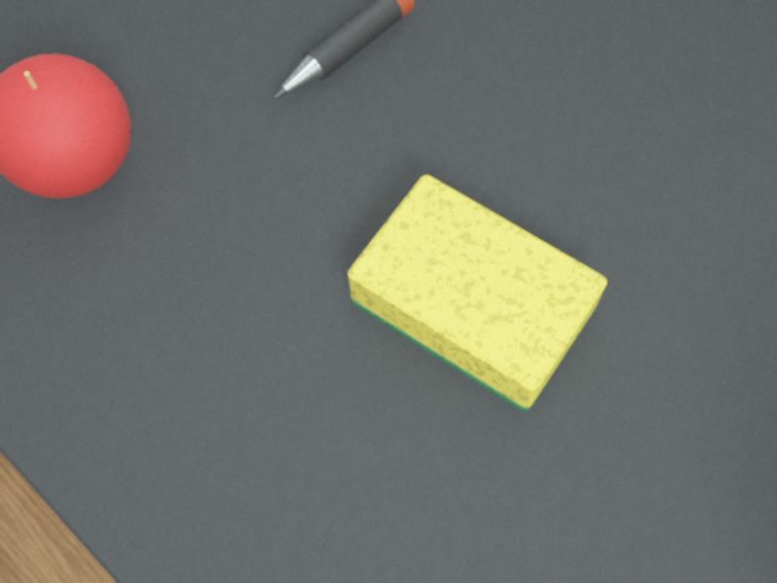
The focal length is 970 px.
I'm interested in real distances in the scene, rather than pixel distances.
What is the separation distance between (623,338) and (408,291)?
0.109 metres

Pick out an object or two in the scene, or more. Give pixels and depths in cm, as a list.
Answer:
- marker (345, 43): 51.9 cm

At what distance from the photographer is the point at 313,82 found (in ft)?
1.710

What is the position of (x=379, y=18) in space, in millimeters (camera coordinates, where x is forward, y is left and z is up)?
(527, 5, 148)

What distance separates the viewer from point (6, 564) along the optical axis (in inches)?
51.79

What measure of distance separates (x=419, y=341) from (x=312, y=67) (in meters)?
0.163

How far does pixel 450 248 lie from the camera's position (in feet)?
1.467

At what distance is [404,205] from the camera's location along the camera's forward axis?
17.99 inches

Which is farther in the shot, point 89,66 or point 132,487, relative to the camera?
point 89,66

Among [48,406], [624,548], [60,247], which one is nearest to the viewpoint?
[624,548]

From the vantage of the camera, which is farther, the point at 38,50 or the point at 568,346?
the point at 38,50

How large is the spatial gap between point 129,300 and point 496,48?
0.793ft

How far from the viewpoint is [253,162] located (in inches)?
19.98

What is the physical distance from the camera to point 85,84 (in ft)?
1.502

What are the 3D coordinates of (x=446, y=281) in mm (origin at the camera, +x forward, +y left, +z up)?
(440, -26, 5)

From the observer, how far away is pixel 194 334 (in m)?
0.467

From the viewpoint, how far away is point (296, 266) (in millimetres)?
482
